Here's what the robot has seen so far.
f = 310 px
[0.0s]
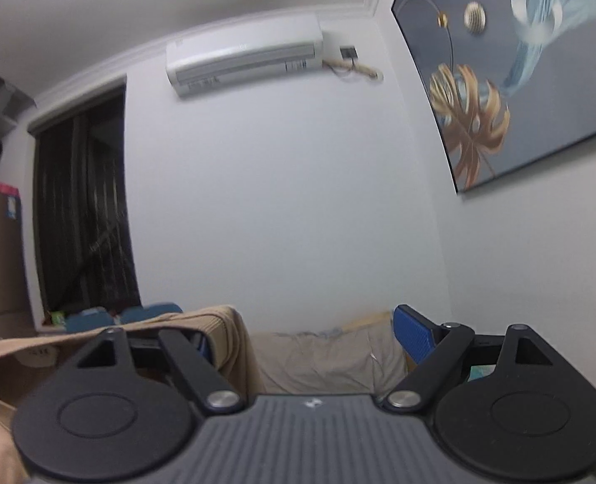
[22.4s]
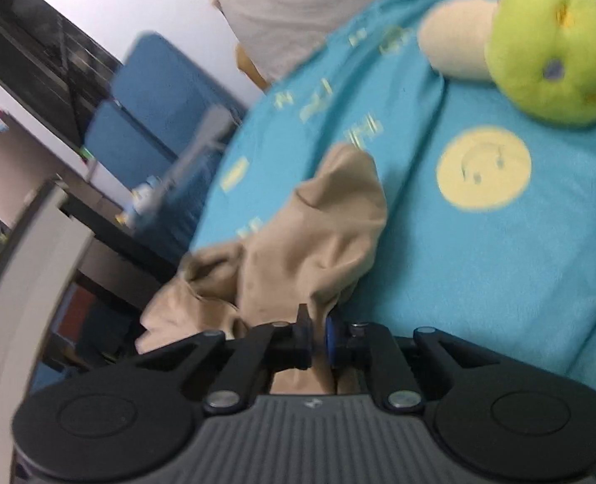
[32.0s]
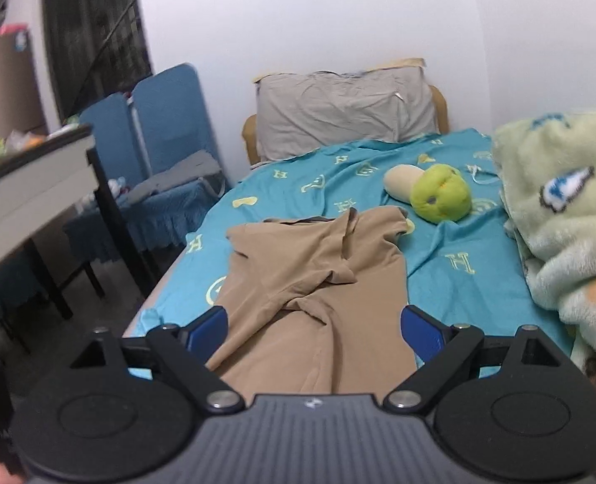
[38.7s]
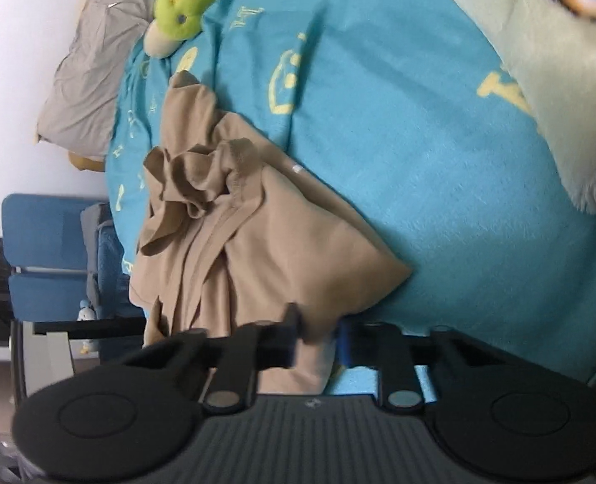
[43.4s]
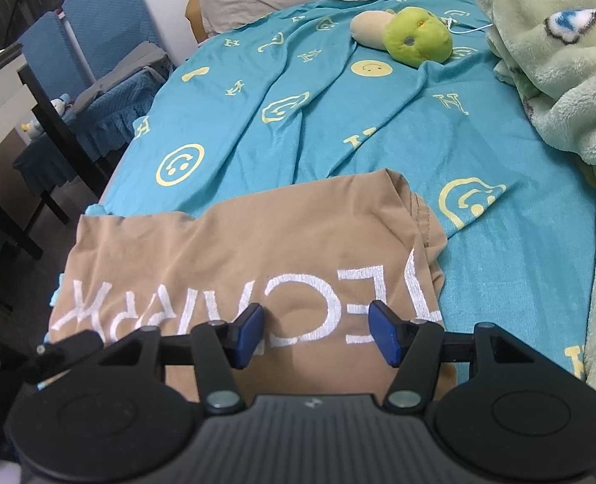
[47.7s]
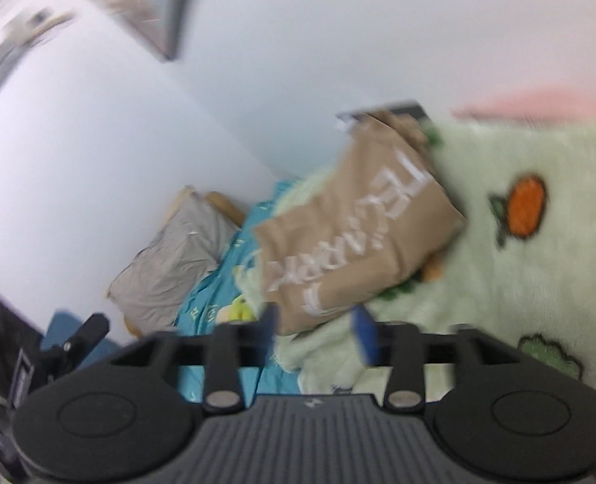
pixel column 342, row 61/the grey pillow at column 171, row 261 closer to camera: pixel column 342, row 61
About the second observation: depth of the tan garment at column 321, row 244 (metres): 0.14
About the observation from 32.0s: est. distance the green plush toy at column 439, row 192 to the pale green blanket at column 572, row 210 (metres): 0.31
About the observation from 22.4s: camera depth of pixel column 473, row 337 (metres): 0.12
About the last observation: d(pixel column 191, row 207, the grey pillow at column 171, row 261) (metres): 0.26
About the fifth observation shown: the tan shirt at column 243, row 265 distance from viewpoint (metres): 0.17
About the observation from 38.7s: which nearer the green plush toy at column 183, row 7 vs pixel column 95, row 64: green plush toy at column 183, row 7
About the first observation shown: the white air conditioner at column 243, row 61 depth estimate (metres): 1.37
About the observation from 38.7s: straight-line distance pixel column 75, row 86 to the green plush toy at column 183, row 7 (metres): 0.73
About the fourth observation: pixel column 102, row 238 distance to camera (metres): 0.98
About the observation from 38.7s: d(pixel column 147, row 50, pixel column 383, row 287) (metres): 0.63
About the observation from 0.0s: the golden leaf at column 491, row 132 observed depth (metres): 0.80
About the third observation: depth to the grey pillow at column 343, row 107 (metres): 1.05
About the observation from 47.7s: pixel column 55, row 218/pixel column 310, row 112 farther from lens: pixel column 55, row 218
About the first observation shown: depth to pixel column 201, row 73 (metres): 1.39
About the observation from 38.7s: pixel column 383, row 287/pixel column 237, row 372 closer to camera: pixel column 237, row 372
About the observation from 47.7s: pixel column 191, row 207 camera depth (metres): 1.36
